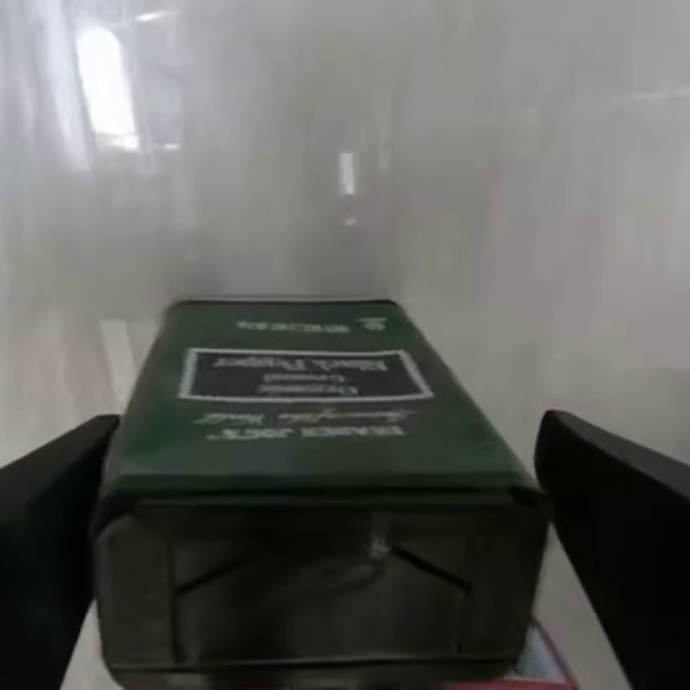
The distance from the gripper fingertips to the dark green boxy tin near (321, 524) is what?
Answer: 33 millimetres
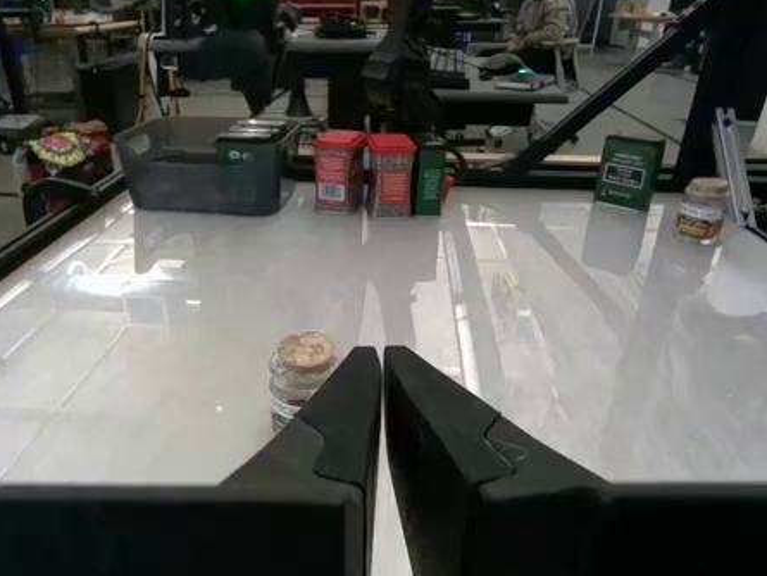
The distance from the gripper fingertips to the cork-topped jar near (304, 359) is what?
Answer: 176 millimetres
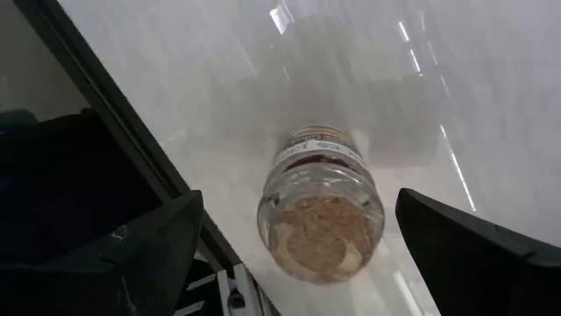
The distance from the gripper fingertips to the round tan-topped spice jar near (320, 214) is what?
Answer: 30 millimetres
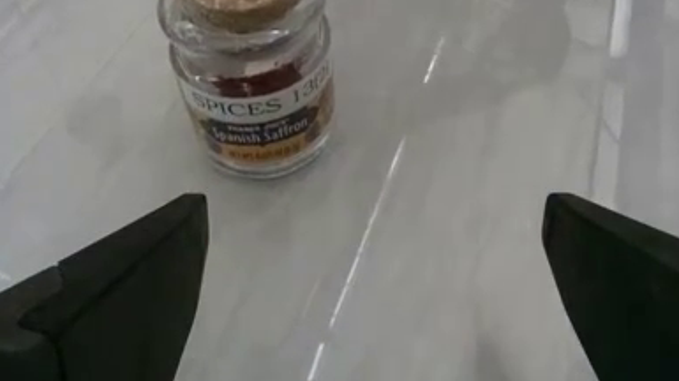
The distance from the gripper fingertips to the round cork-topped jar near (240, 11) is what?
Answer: 50 millimetres
